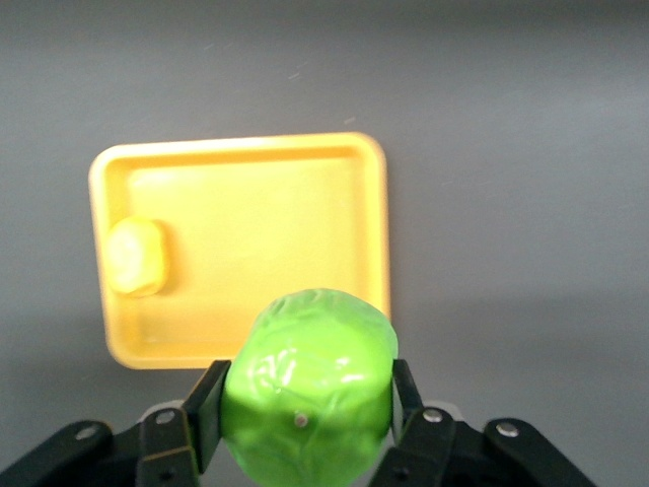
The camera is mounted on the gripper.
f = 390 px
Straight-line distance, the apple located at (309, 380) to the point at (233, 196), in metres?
approx 0.362 m
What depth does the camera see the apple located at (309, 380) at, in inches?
It's 5.3 in away.
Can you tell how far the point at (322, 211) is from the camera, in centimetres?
About 46.1 cm.
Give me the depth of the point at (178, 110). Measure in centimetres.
Looks like 45.9 cm.
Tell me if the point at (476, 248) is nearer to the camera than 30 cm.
no
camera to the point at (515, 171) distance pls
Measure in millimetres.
The depth is 451 mm.
